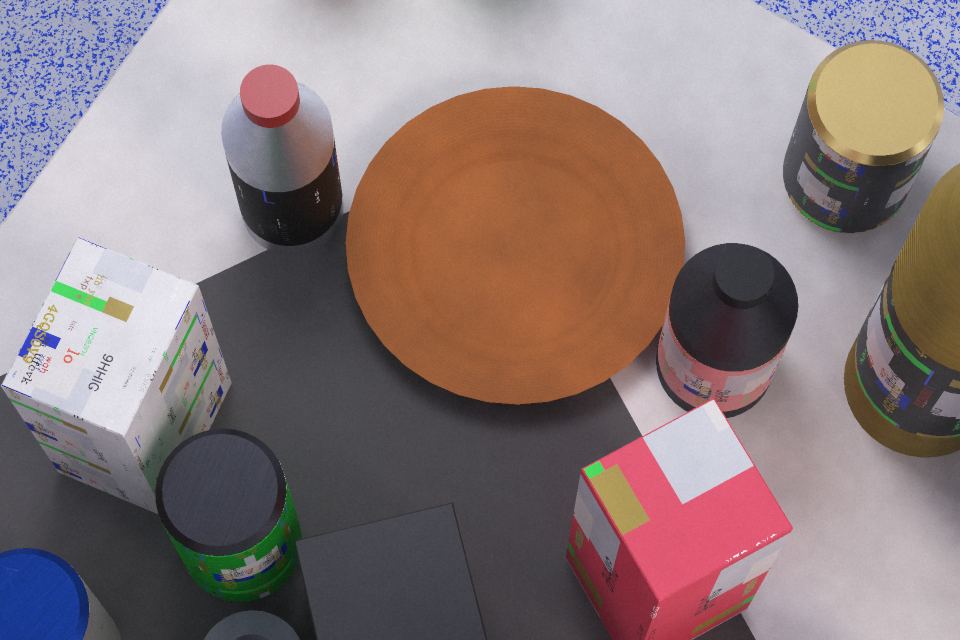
Prompt: How far from the camera would you say pixel x=935, y=222 is? Spell it out.
Response: one hundred six centimetres

Prompt: Looking at this photo, what's the depth of the bottle near x=283, y=162? Spell it out.
Response: one hundred twenty centimetres

Prompt: Order pixel x=381, y=329 and the box near x=674, y=530 by distance to the camera: which is closest?
Response: the box near x=674, y=530

Prompt: Need depth of the can near x=862, y=135 from the camera. Spell it out.
Response: one hundred twenty-two centimetres

Prompt: Is the gap between the camera and pixel x=907, y=312 smaller than 200 centimetres?
Response: yep

Prompt: From this vantage point, how far off is pixel x=495, y=267? Spell it out.
Response: one hundred thirty-one centimetres

Prompt: Pixel x=58, y=626 — depth? Spell it out.
Response: one hundred twelve centimetres

